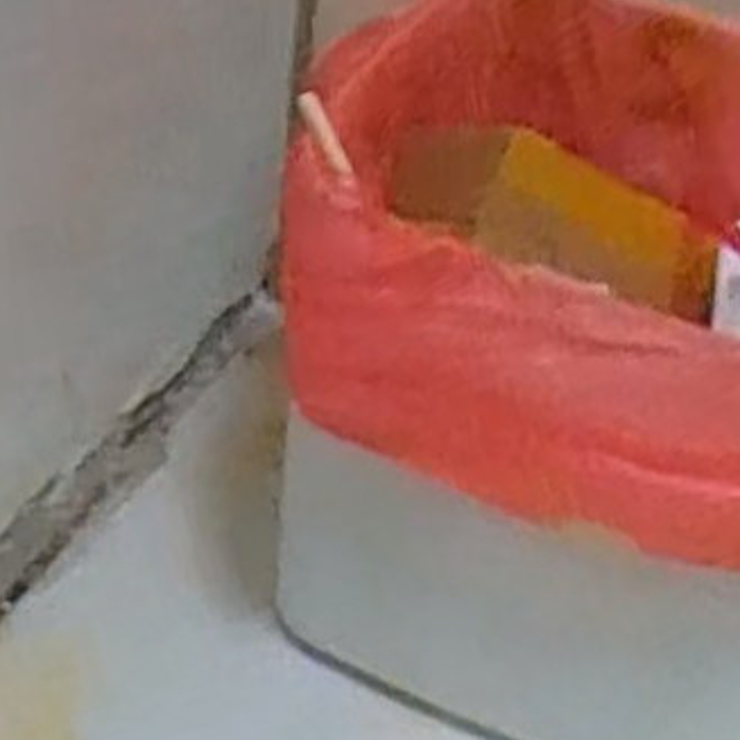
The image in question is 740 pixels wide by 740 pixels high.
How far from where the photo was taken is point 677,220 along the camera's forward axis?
2.033ft

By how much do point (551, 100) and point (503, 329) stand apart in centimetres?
17.8

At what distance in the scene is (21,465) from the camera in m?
0.635

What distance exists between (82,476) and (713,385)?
0.340m

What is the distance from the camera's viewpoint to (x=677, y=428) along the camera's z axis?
1.642 feet

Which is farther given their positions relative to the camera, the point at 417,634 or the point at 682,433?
the point at 417,634

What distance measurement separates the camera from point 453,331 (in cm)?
50.2

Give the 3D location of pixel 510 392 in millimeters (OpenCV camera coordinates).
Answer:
(44, 7, 505)

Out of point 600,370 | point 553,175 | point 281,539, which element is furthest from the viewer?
point 281,539

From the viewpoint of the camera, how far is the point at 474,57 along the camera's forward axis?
2.046 ft

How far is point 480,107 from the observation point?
63.3 cm

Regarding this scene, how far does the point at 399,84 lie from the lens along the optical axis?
1.989 feet

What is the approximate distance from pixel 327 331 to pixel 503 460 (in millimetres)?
72

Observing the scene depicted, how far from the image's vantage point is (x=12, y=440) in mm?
616

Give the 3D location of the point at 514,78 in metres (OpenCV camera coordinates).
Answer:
(0.056, -0.114, 0.634)

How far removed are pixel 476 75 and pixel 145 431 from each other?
0.238 metres

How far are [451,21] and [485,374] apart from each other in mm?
170

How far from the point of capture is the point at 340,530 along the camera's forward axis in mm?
663

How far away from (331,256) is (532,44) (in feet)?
0.532

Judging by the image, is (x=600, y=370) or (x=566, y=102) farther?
(x=566, y=102)

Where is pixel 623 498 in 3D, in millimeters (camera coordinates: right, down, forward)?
(82, 42, 520)

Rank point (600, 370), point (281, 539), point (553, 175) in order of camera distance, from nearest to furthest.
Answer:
point (600, 370)
point (553, 175)
point (281, 539)

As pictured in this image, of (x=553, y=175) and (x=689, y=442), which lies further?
(x=553, y=175)
